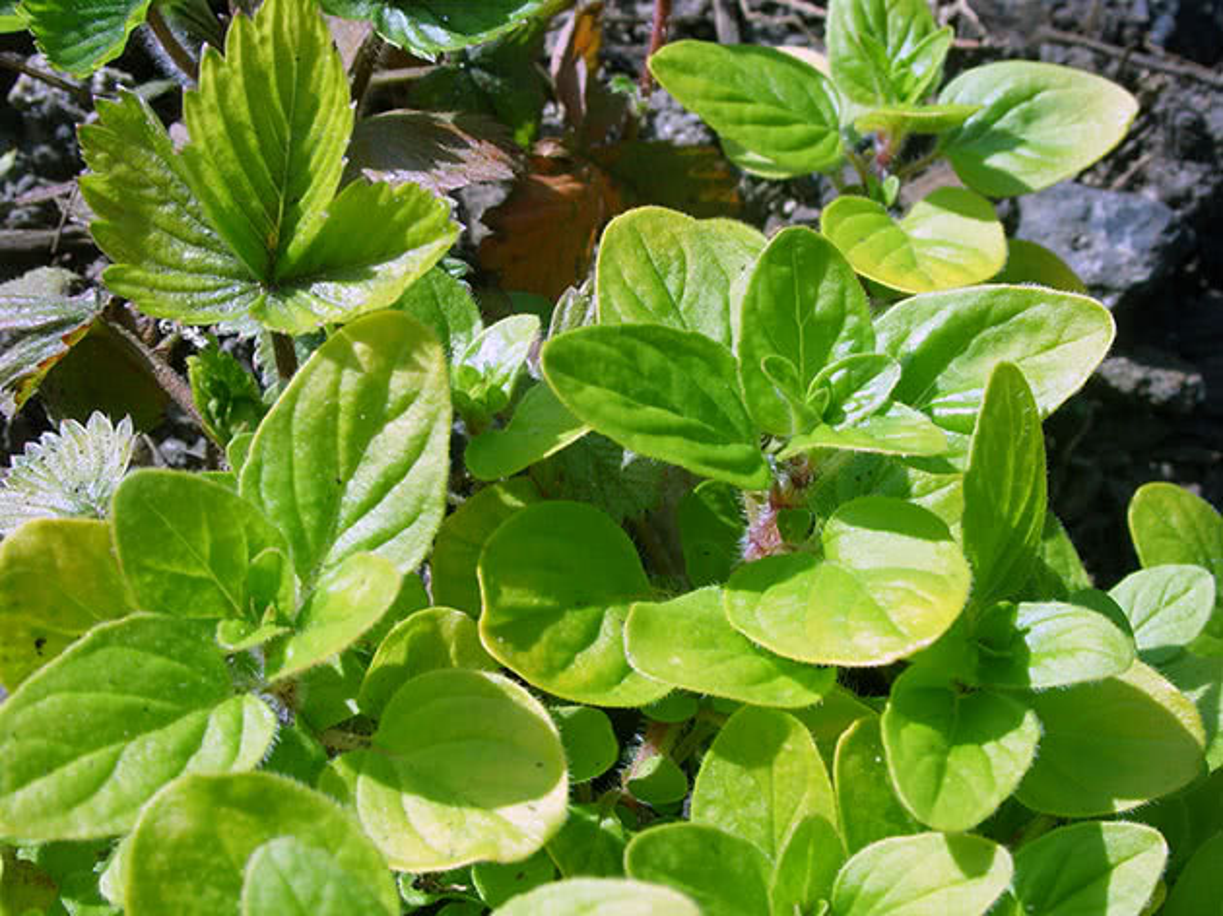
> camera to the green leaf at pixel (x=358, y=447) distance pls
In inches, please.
It's 7 in away.
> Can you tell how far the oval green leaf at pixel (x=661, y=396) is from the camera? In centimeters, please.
Roughly 17 cm.
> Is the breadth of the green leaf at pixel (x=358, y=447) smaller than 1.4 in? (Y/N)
Y.
